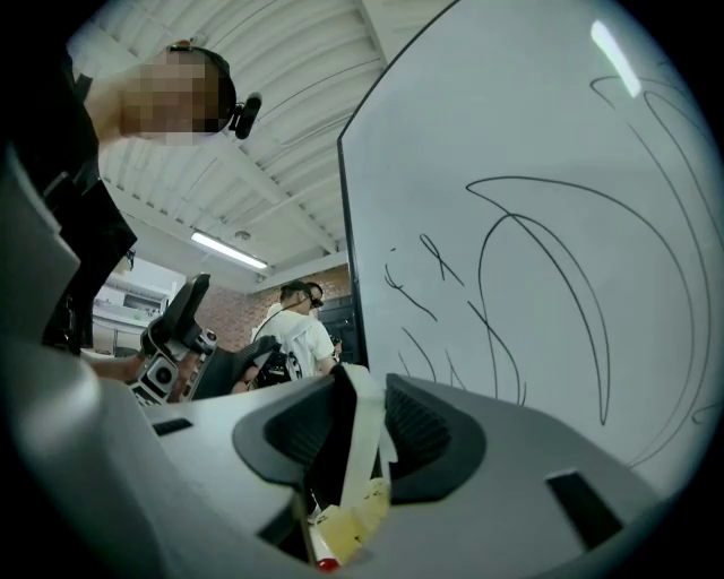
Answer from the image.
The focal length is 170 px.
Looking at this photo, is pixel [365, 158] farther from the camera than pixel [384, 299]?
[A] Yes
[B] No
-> A
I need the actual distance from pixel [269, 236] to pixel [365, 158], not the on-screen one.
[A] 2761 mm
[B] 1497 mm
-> A
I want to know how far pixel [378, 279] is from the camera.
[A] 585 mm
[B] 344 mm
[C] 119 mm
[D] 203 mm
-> D
